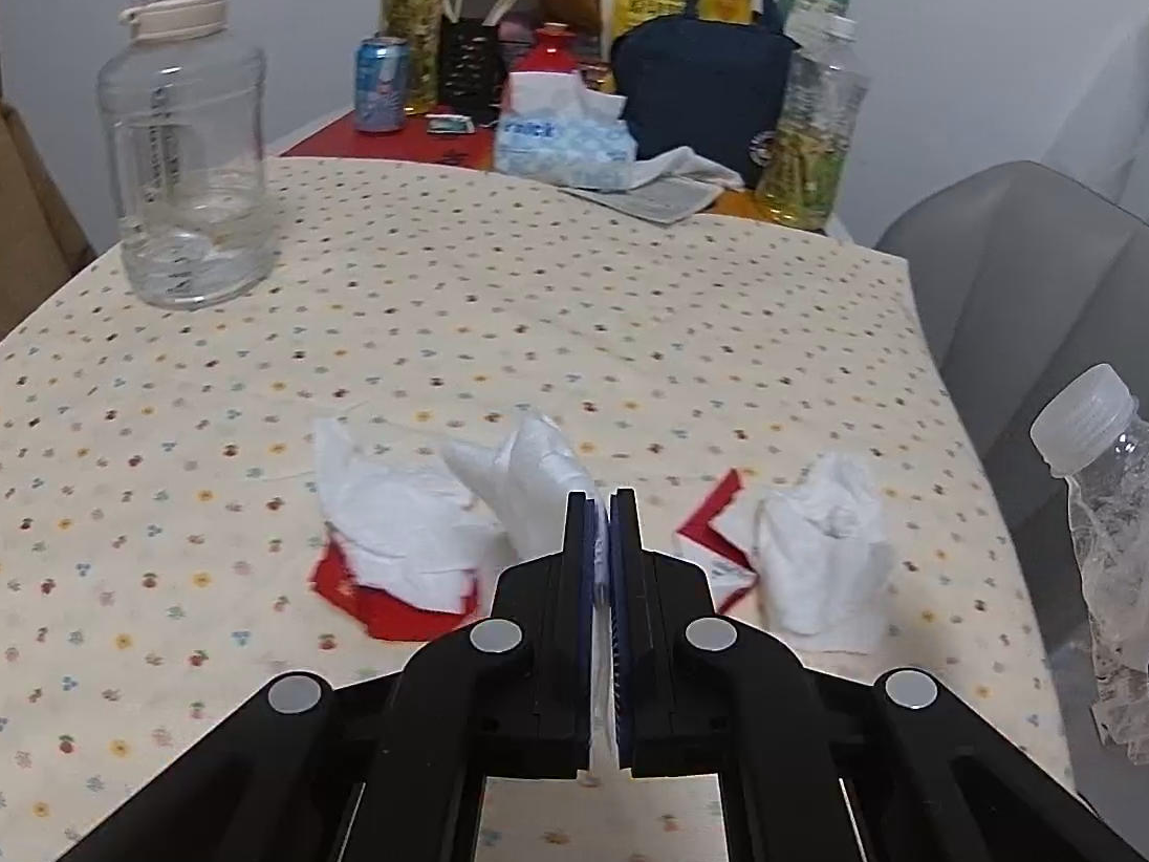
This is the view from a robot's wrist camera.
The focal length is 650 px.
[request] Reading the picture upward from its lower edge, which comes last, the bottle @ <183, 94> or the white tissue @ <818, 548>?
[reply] the bottle
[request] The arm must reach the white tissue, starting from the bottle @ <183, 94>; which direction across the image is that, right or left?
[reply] right
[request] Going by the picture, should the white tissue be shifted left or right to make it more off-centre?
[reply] right
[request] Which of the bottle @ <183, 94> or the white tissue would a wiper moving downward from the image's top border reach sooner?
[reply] the bottle
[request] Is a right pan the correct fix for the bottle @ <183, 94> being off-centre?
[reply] no
